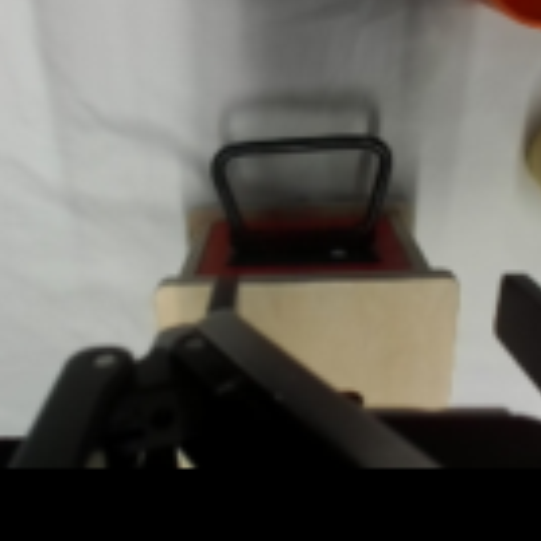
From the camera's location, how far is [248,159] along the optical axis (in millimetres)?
330

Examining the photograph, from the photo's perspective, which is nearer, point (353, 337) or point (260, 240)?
point (353, 337)

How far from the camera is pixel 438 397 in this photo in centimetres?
28.2

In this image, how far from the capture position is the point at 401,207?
13.53 inches

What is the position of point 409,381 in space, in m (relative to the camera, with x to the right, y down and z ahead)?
(0.077, 0.061, 0.277)

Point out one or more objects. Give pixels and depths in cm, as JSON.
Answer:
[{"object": "handle", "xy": [300, 175], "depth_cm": 33.4}]

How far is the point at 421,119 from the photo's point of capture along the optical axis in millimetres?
313

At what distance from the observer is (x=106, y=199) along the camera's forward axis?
1.138 feet

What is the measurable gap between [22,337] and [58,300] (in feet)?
0.165

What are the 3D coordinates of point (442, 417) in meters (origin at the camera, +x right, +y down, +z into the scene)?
(0.030, 0.026, 0.090)

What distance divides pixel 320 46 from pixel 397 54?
4.9 centimetres

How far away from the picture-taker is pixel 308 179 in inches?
13.21

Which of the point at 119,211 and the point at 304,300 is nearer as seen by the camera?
the point at 304,300

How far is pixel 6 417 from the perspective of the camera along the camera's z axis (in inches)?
17.75

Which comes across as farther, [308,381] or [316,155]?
[316,155]

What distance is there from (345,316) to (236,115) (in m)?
0.152

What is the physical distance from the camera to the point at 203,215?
344 millimetres

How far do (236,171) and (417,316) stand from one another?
15.7cm
